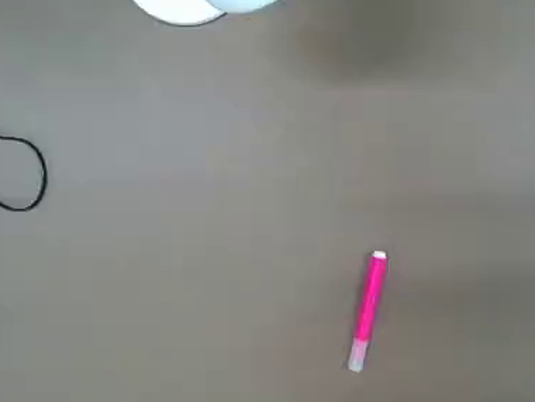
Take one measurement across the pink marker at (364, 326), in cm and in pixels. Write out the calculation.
Actual span ≈ 13.4 cm
Edge pixels: (355, 372), (380, 252)
Span in the image = sqrt((380 - 355)^2 + (372 - 252)^2) = 123 px
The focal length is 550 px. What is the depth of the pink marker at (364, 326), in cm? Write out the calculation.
Depth = focal length * actual span / span in the image = 550 * 13.4 / 123 = 59.9 cm
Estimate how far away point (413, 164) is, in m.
0.572
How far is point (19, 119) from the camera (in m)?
0.564
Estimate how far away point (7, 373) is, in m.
0.599
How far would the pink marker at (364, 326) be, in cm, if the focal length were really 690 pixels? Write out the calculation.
Depth = focal length * actual span / span in the image = 690 * 13.4 / 123 = 75.2 cm
